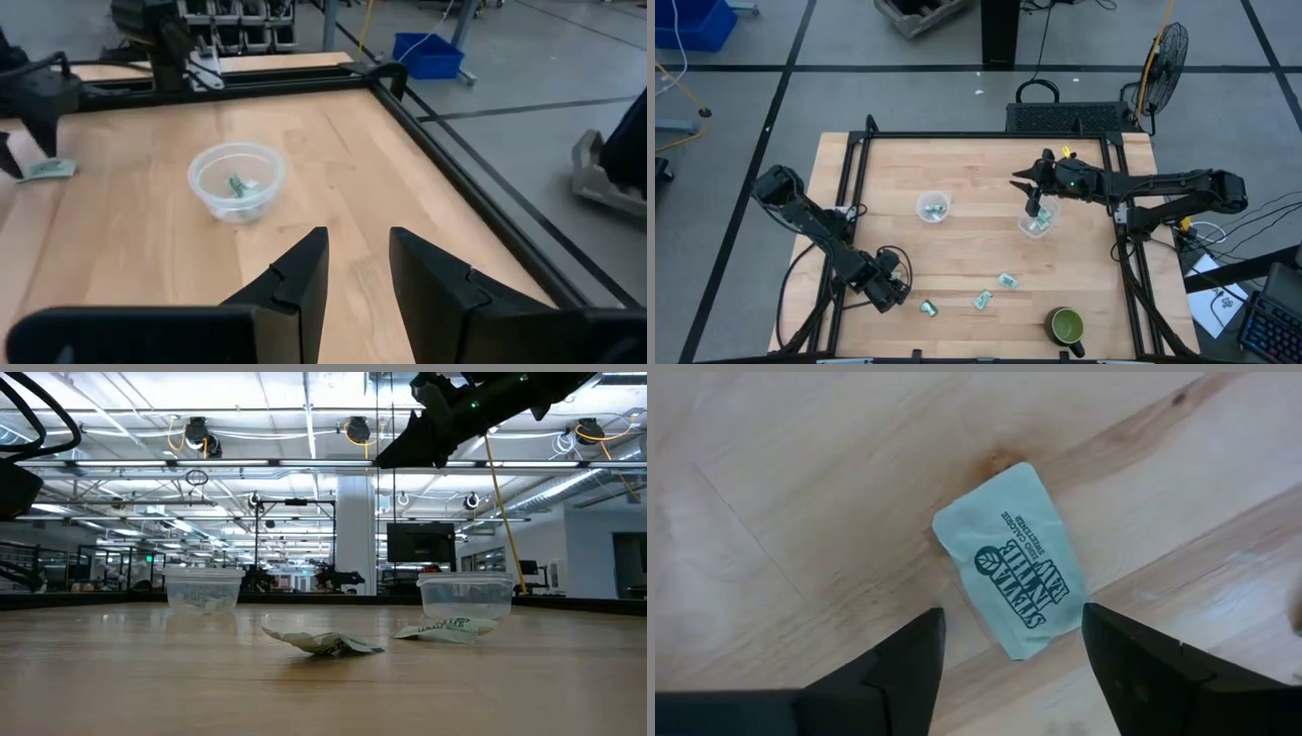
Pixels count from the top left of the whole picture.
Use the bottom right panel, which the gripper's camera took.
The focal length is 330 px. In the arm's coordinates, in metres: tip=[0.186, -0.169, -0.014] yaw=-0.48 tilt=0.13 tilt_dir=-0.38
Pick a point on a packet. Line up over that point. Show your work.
Packet: pixel (1011, 561)
Going straight down, the gripper lands at: (1011, 614)
Error right in the picture ~ -0.002 m
Error up in the picture ~ 0.021 m
Picture right, in the arm's axes = (cos(yaw), sin(yaw)) = (cos(-0.48), sin(-0.48)) = (0.887, -0.462)
Picture up, in the arm's axes = (-sin(yaw), cos(yaw)) = (0.462, 0.887)
Move = error right * picture right + error up * picture up = -0.002 * (0.887, -0.462) + 0.021 * (0.462, 0.887) = (0.008, 0.020) m
Goal = tip + move = (0.186, -0.169) + (0.008, 0.020) = (0.194, -0.149) m
Length of the move = sqrt(0.008**2 + 0.020**2) = 0.022 m
Lined up before the move (within 0.02 m)? 0.022 >= 0.02, so no
